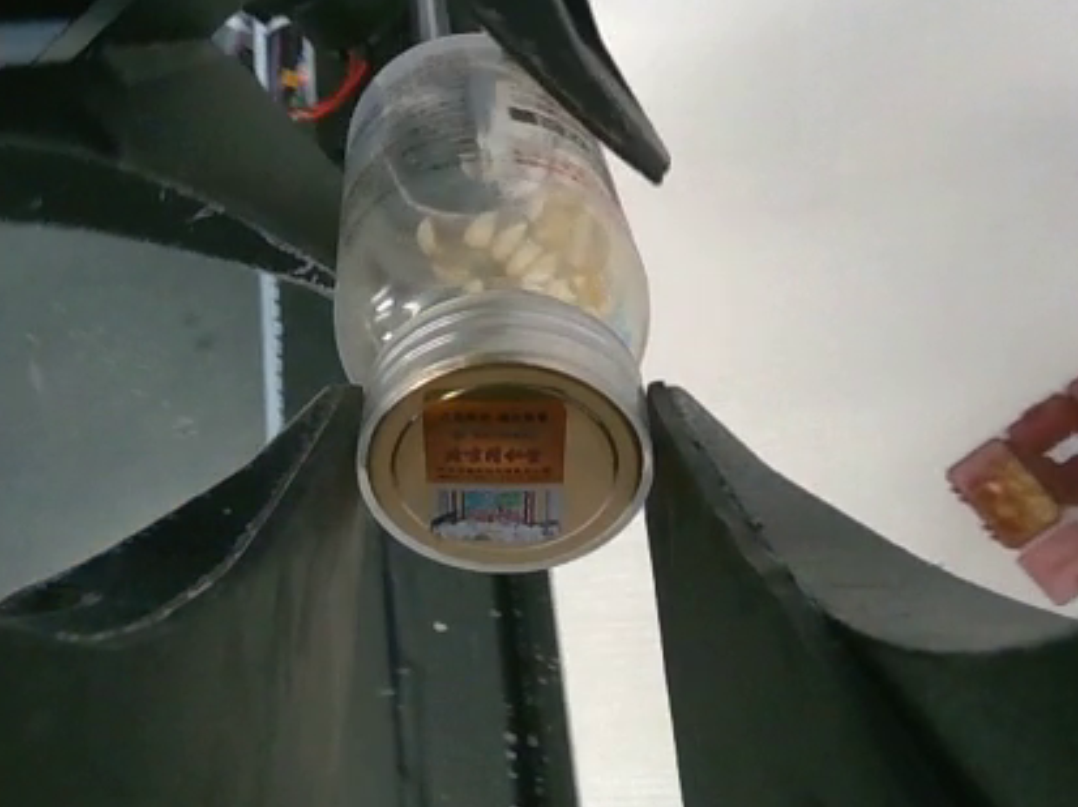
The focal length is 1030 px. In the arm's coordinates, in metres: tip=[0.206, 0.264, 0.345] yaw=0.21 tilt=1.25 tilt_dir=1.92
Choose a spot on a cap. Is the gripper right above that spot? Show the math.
Cap: pixel (502, 474)
Where the gripper would land: (509, 406)
Error right in the picture ≈ 0.005 m
Error up in the picture ≈ -0.011 m
Picture right, in the arm's axes = (cos(yaw), sin(yaw)) = (cos(0.21), sin(0.21)) = (0.978, 0.208)
Picture up, in the arm's axes = (-sin(yaw), cos(yaw)) = (-0.208, 0.978)
Move = error right * picture right + error up * picture up = 0.005 * (0.978, 0.208) + (-0.011) * (-0.208, 0.978) = (0.007, -0.010) m
Target = tip + move = (0.206, 0.264) + (0.007, -0.010) = (0.213, 0.254) m
Distance to move = sqrt(0.007^2 + (-0.010)^2) = 0.012 m
Lined up (within 0.02 m)? 0.012 < 0.02, so yes
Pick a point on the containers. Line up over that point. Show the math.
Containers: pixel (1068, 455)
Where the gripper would land: (509, 406)
Error right in the picture ≈ 0.097 m
Error up in the picture ≈ 0.033 m (as if seen from straight overhead; perspective puts the point's pixel below the landing spot)
Picture right, in the arm's axes = (cos(yaw), sin(yaw)) = (cos(0.21), sin(0.21)) = (0.978, 0.208)
Picture up, in the arm's axes = (-sin(yaw), cos(yaw)) = (-0.208, 0.978)
Move = error right * picture right + error up * picture up = 0.097 * (0.978, 0.208) + 0.033 * (-0.208, 0.978) = (0.088, 0.052) m
Target = tip + move = (0.206, 0.264) + (0.088, 0.052) = (0.294, 0.316) m
Distance to move = sqrt(0.088^2 + 0.052^2) = 0.102 m
Lined up to begin with (within 0.02 m)? 0.102 >= 0.02, so no
